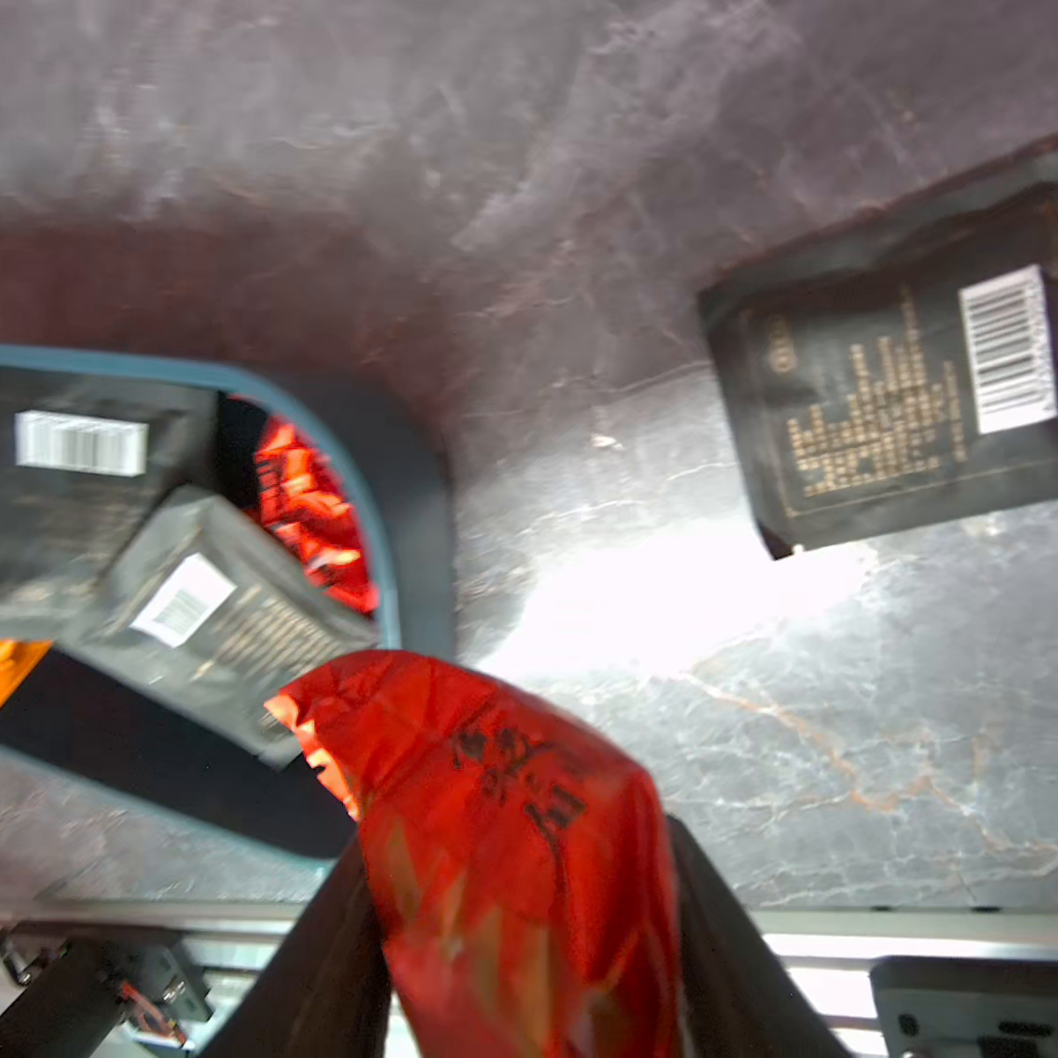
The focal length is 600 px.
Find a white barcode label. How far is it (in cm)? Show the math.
Position in the image: (1003, 306)
Endpoints: (999, 277), (1020, 426)
Size in pixels = √((1020 − 999)² + (426 − 277)²) = 150 px
True size ≈ 3.6 cm
Distance from the camera = focal length × true size ÷ size in pixels = 600 × 3.6 ÷ 150 = 14.4 cm
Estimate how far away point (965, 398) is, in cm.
15.4
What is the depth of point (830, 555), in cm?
18.1
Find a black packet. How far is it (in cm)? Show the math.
Position in the image: (886, 438)
Endpoints: (899, 204), (980, 512)
Size in pixels = √((980 − 899)² + (512 − 204)²) = 318 px
True size ≈ 7.9 cm
Distance from the camera = focal length × true size ÷ size in pixels = 600 × 7.9 ÷ 318 = 14.9 cm
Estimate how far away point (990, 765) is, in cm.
18.7
